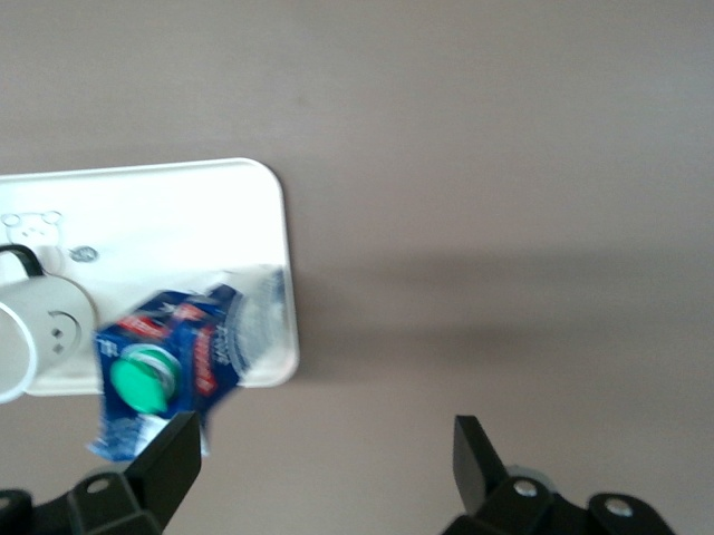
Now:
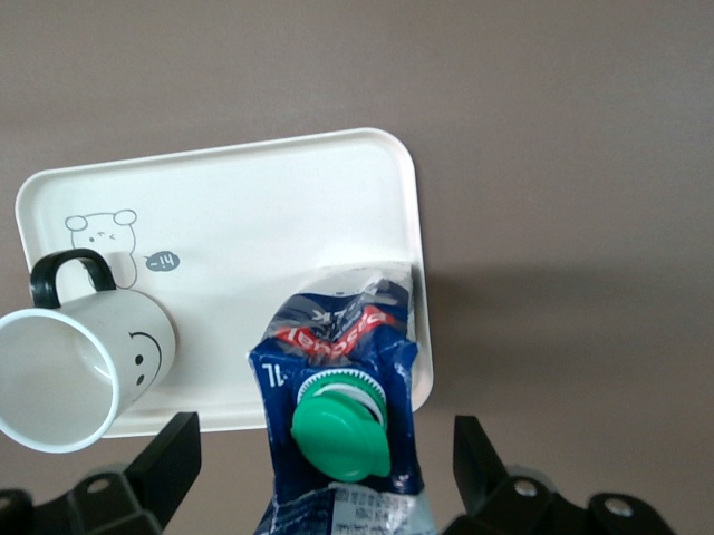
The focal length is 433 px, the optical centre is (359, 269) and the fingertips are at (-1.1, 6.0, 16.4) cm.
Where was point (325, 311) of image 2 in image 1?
[172, 304]
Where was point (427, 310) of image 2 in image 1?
[294, 304]
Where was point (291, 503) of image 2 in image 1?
[113, 425]
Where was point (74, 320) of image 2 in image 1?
[0, 303]
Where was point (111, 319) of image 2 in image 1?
[34, 301]
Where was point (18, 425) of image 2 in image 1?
out of view
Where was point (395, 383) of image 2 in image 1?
[180, 357]
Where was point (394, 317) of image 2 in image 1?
[207, 312]
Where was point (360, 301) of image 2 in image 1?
[187, 300]
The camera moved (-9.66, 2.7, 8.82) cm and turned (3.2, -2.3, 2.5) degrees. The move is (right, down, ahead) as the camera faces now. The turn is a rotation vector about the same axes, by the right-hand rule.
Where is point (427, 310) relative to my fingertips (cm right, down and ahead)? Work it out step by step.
Same point in image 1: (294, 304)
Lens distortion: small
With the camera's turn undone = (294, 304) rotated by (-3.2, 2.3, -2.5) degrees = (313, 331)
Parallax in x = 313 - 427 = -114 px
Pixels from centre = 313 - 359 = -46 px
Depth = (focal length * move right - pixels from centre * move ahead) / parallax = (433 * (-9.66) - (-46) * 8.82) / (-114) = (-4182.78 - (-405.72)) / (-114) = -3777.06 / (-114) = 33.1 cm
Right of the camera = (x - centre x) * depth / focal length = (427 - 359) * 33.1 / 433 = 5.2 cm
Down from the camera = (y - centre y) * depth / focal length = (310 - 269) * 33.1 / 433 = 3.1 cm
From the fingertips = (right, down, depth) - fingertips = (5.2, 3.1, 33.1) - (-1.1, 6.0, 16.4) = (6.3, -2.9, 16.7) cm
Would closing now pinch that exact spot? no
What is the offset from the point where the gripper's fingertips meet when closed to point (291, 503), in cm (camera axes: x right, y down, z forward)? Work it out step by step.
Same point in image 1: (113, 425)
Lens distortion: small
With the camera's turn undone = (113, 425) rotated by (-3.2, 2.3, -2.5) degrees = (138, 460)
Parallax in x = 138 - 291 = -153 px
Pixels from centre = 138 - 359 = -221 px
Depth = (focal length * move right - pixels from centre * move ahead) / parallax = (433 * (-9.66) - (-221) * 8.82) / (-153) = (-4182.78 - (-1949.22)) / (-153) = -2233.56 / (-153) = 14.6 cm
Right of the camera = (x - centre x) * depth / focal length = (291 - 359) * 14.6 / 433 = -2.3 cm
Down from the camera = (y - centre y) * depth / focal length = (503 - 269) * 14.6 / 433 = 7.9 cm
From the fingertips = (right, down, depth) - fingertips = (-2.3, 7.9, 14.6) - (-1.1, 6.0, 16.4) = (-1.2, 1.9, -1.8) cm
Would closing now pinch that exact spot? maybe
